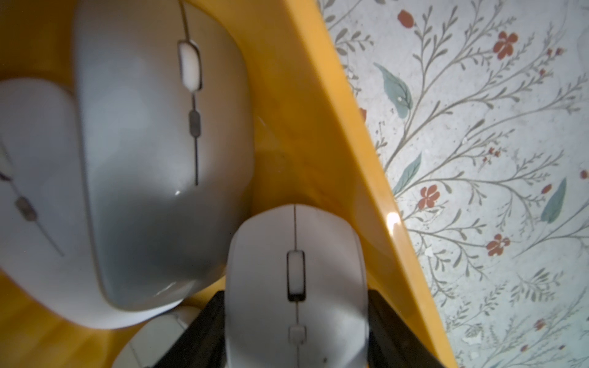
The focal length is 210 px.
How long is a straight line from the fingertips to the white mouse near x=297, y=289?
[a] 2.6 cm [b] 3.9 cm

[a] 2.6 cm

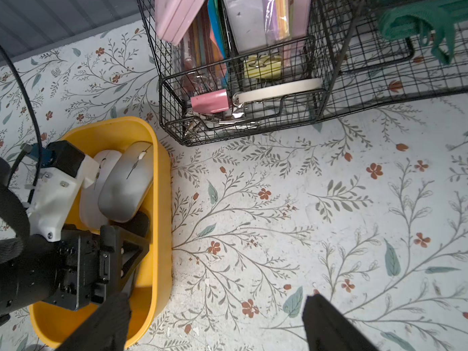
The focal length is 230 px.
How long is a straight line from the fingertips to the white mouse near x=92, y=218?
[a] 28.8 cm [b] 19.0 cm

[a] 28.8 cm

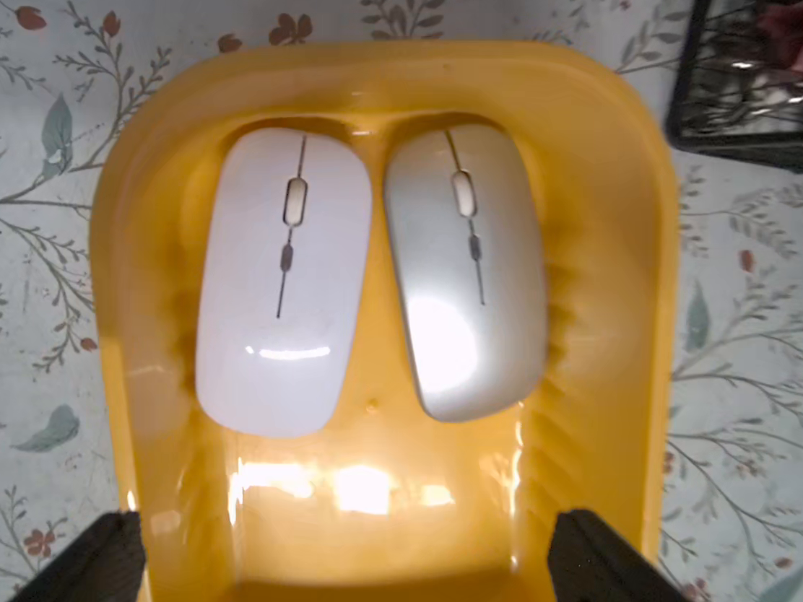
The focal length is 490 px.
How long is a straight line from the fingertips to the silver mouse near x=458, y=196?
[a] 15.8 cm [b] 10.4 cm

[b] 10.4 cm

